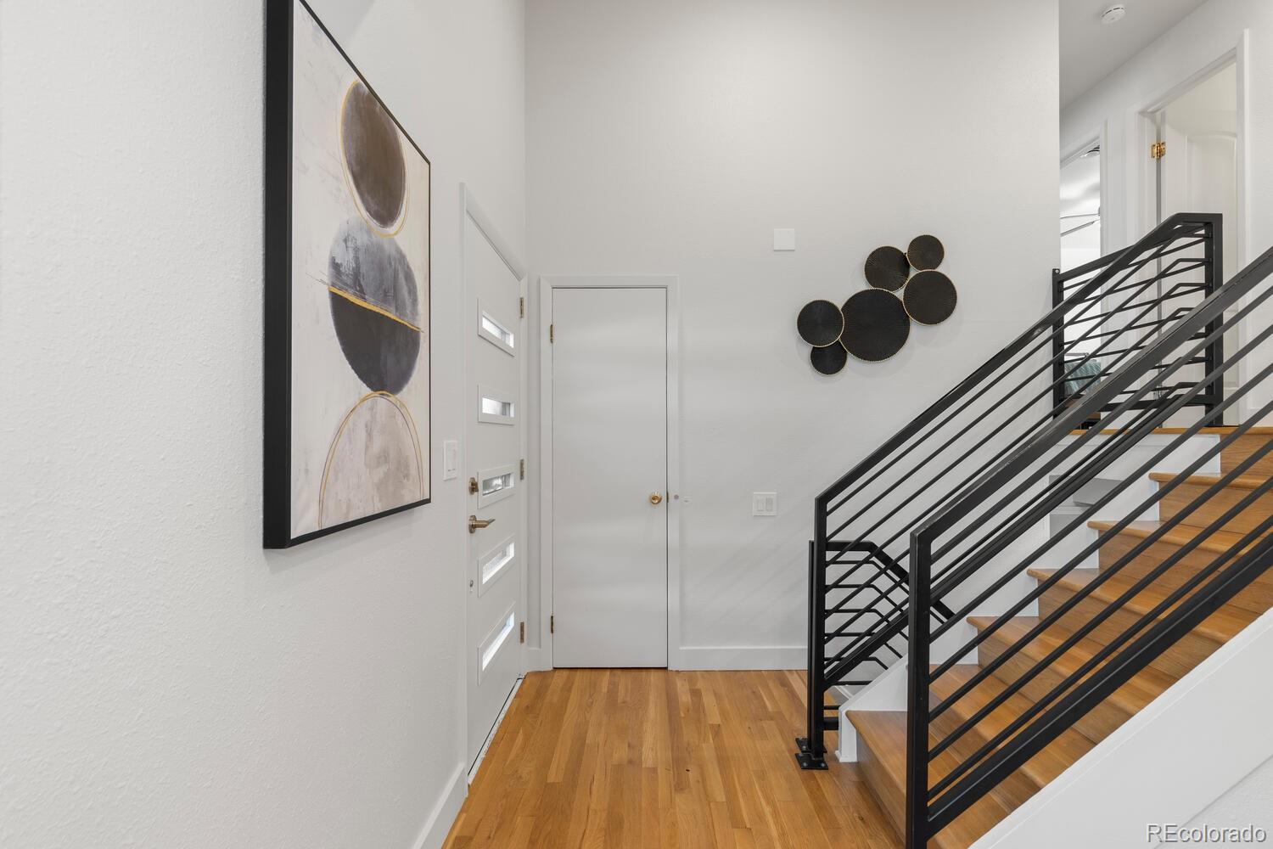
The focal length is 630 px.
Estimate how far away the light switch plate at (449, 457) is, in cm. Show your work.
Endpoints: (450, 439), (450, 480)
Physical size ≈ 12.2 cm
Size in the image = 480 − 439 = 41 px
Depth = focal length × physical size / size in the image = 630 × 12.2 / 41 = 187.5 cm
